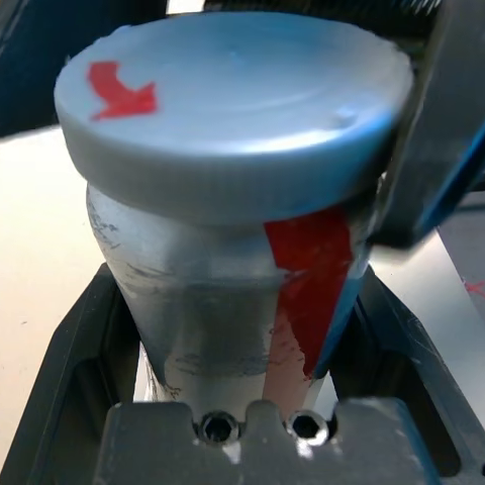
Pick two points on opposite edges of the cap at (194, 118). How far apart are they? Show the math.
Real size ~ 5.2 cm
Edge pixels: (59, 118), (396, 118)
Size in pixels = 396 - 59 = 337 px
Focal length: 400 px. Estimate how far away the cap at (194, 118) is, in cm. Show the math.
Distance from the camera = focal length * real size / size in pixels = 400 * 5.2 / 337 = 6.2 cm
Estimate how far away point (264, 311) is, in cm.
7.2
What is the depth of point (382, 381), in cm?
8.6
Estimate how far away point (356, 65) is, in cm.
6.7
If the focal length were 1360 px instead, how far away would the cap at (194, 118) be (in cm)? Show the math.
Distance from the camera = focal length * real size / size in pixels = 1360 * 5.2 / 337 = 21.0 cm
